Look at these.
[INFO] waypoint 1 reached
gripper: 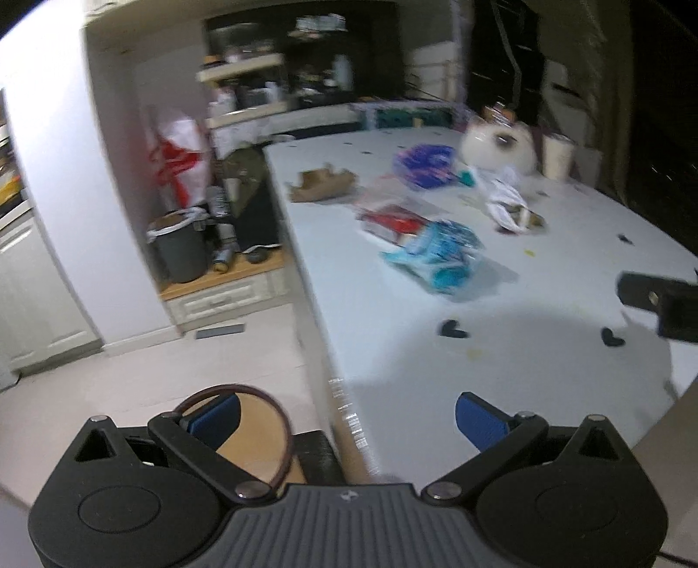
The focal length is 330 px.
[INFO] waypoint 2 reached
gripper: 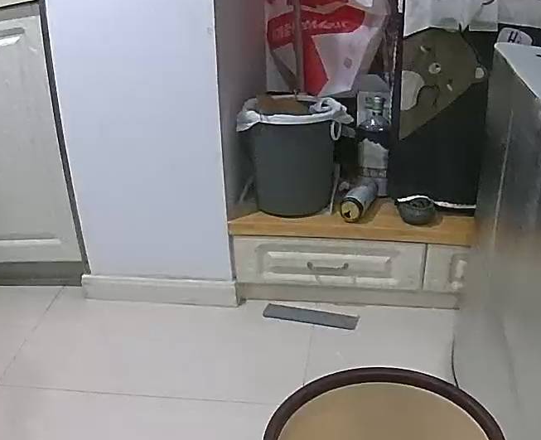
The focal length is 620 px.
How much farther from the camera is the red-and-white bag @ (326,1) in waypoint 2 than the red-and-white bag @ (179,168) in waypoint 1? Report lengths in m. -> 0.341 m.
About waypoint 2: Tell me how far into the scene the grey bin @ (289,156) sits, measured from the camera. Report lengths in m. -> Around 1.511 m.
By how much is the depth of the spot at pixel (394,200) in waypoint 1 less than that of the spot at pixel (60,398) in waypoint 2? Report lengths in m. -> 0.944 m.
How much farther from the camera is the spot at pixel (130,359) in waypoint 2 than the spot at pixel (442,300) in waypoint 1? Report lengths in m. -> 1.205 m.
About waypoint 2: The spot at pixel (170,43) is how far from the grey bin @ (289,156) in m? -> Around 0.399 m.
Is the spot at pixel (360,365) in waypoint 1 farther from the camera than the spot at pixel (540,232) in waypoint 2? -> No.
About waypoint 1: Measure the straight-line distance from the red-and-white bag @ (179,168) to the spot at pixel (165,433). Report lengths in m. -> Around 1.468 m.
